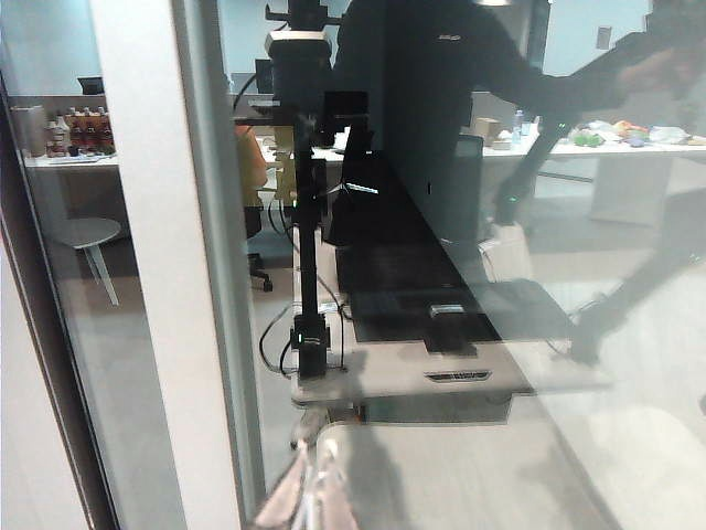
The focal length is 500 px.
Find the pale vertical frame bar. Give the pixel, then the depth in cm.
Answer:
(166, 253), 27.4 cm

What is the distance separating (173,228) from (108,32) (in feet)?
0.314

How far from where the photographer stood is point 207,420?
32.4cm

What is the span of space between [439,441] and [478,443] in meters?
0.072

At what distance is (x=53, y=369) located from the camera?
346mm

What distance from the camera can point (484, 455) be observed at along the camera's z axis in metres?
0.916

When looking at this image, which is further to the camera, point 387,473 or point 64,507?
point 387,473

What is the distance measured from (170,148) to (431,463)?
2.623ft

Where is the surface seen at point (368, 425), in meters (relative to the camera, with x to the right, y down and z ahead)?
(0.013, 0.315, 0.989)

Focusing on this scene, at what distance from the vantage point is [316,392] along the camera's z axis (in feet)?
3.451

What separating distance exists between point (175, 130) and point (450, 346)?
1.038 metres

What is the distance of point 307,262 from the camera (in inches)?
39.37

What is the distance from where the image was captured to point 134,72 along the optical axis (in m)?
0.235

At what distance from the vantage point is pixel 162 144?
0.820ft

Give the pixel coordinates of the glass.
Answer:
(440, 221)

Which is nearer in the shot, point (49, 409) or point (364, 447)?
point (49, 409)

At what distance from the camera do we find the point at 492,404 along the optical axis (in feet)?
3.419

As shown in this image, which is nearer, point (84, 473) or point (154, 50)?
point (154, 50)

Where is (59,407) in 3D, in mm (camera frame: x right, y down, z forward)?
(-214, 100, 355)
